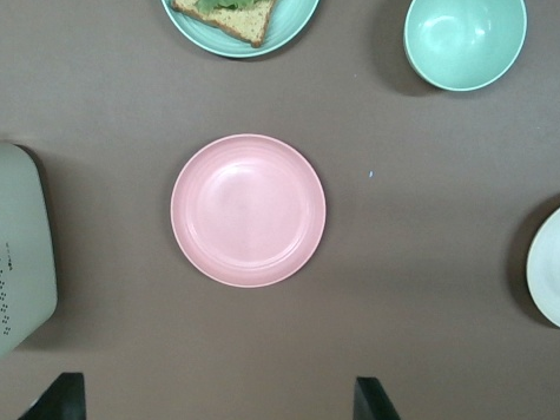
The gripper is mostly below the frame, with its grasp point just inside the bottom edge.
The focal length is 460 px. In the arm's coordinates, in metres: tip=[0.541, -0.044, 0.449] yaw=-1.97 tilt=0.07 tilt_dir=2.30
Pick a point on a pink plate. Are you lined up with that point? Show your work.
Pink plate: at (248, 210)
Where the gripper would land: (251, 223)
Gap right in the picture ≈ -0.004 m
Gap up in the picture ≈ 0.018 m
Picture right, in the arm's axes = (cos(yaw), sin(yaw)) = (cos(-1.97), sin(-1.97)) = (-0.389, -0.921)
Picture up, in the arm's axes = (-sin(yaw), cos(yaw)) = (0.921, -0.389)
Move = gap right · picture right + gap up · picture up = -0.004 · (-0.389, -0.921) + 0.018 · (0.921, -0.389) = (0.018, -0.003) m
Goal = tip + move = (0.541, -0.044) + (0.018, -0.003) = (0.559, -0.047) m
Length of the move = √(0.018² + (-0.003)²) = 0.018 m
Lined up (within 0.02 m)? 0.018 < 0.02, so yes
